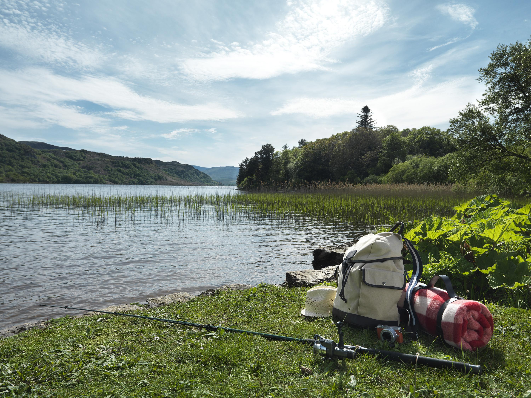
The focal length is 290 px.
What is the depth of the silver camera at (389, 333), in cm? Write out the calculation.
Endpoints: (377, 335), (402, 335)
True size ≈ 24.5 cm
Size in the image = 402 − 377 = 25 px
Depth = focal length × true size / size in the image = 290 × 24.5 / 25 = 284.2 cm
